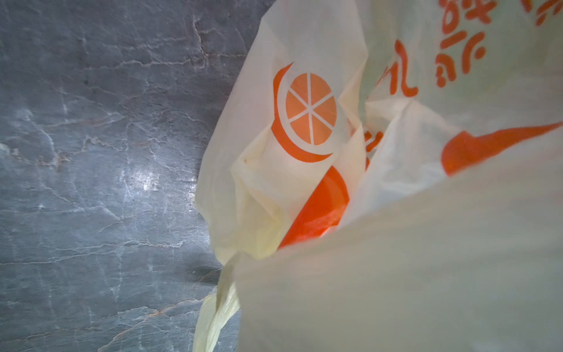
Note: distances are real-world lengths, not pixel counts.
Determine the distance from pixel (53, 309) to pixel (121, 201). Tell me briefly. The 3D distance between pixel (53, 309) and pixel (121, 201) comes to 0.087m.
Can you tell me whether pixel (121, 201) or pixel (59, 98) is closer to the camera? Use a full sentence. For pixel (121, 201) versus pixel (59, 98), closer to the camera is pixel (59, 98).
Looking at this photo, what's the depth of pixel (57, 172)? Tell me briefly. Looking through the camera, pixel (57, 172) is about 0.103m away.
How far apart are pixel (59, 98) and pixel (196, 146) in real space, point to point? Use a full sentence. The vector from pixel (59, 98) to pixel (196, 146) has a length of 0.062m.
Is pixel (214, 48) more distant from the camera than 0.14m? nope
